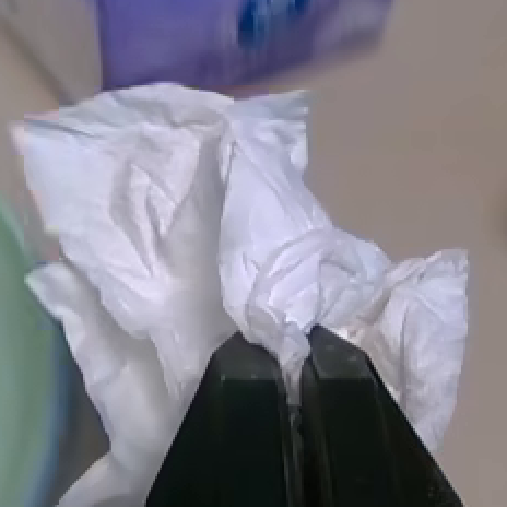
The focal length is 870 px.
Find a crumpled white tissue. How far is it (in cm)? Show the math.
Position in the image: (221, 250)
Endpoints: (62, 323), (466, 319)
Apparent size = sqrt((466 - 62)**2 + (323 - 319)**2) = 404 px
Real size ~ 6.2 cm
Depth = focal length * real size / apparent size = 870 * 6.2 / 404 = 13.4 cm
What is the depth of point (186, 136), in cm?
14.7
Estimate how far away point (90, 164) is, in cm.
14.5
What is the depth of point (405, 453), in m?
0.091
